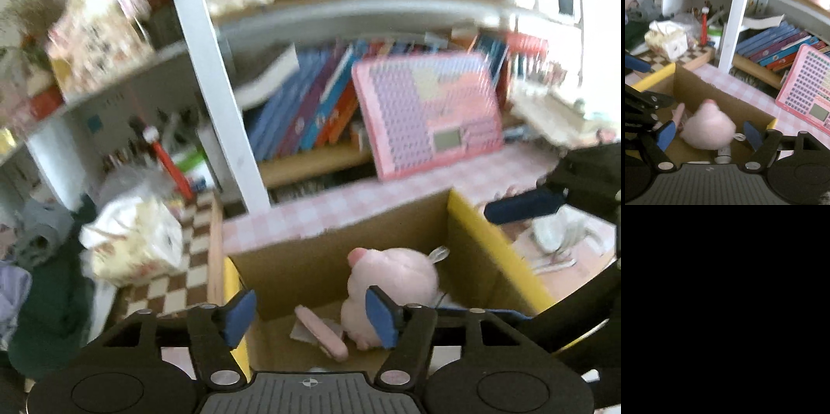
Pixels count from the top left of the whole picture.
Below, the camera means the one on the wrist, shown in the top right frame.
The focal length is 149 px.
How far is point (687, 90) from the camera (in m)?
0.324
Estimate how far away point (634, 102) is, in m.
0.109
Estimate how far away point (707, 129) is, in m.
0.233
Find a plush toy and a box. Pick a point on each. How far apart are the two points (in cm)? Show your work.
Plush toy: pixel (709, 130), depth ≈ 23.3 cm
Box: pixel (714, 92), depth ≈ 28.1 cm
Offset in the image plane ≈ 6.1 cm
Depth offset = 28.1 - 23.3 = 4.8 cm
Total distance = sqrt(offset in the image plane^2 + depth offset^2) = sqrt(6.1^2 + 4.8^2) = 7.8 cm
